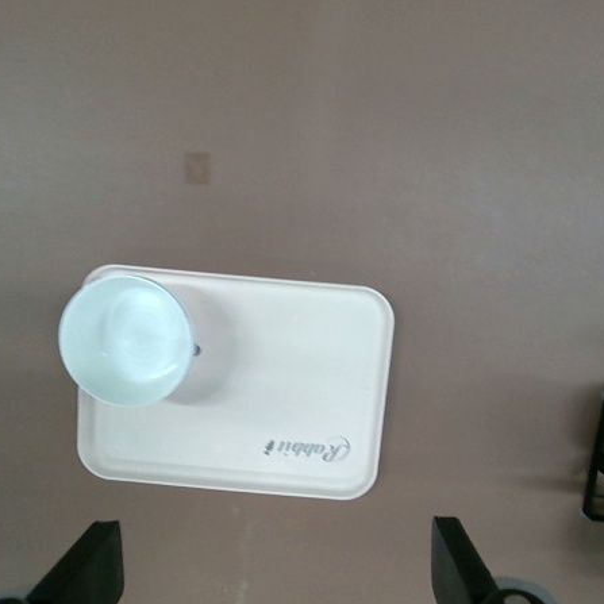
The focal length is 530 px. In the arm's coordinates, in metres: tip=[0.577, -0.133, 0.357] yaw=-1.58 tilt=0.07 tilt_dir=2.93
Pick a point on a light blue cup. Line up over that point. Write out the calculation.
Light blue cup: pixel (126, 331)
Going straight down, the gripper lands at: (307, 334)
Gap right in the image ≈ -0.176 m
Gap up in the image ≈ 0.007 m
Image right, in the arm's axes = (cos(yaw), sin(yaw)) = (cos(-1.58), sin(-1.58)) = (-0.009, -1.000)
Image up, in the arm's axes = (-sin(yaw), cos(yaw)) = (1.000, -0.009)
Move = gap right × image right + gap up × image up = -0.176 × (-0.009, -1.000) + 0.007 × (1.000, -0.009) = (0.009, 0.176) m
Goal = tip + move = (0.577, -0.133) + (0.009, 0.176) = (0.586, 0.043) m
Length of the move = √(0.009² + 0.176²) = 0.176 m
Lined up before the move (within 0.02 m)? 0.176 ≥ 0.02, so no
